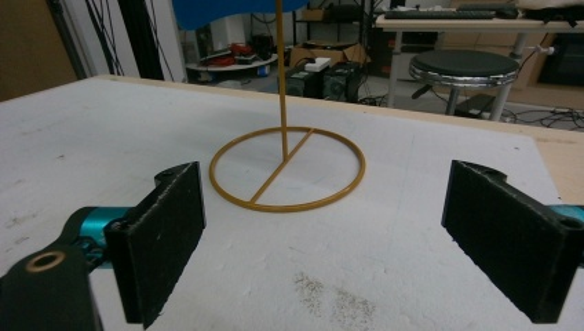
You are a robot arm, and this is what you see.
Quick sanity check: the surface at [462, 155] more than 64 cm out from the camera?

no

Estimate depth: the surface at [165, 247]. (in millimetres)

74 mm

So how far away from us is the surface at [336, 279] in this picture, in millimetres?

191 mm

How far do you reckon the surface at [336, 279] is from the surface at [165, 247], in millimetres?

141 mm

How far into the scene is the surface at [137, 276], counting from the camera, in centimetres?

6.3 cm

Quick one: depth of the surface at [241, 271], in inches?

7.9 in

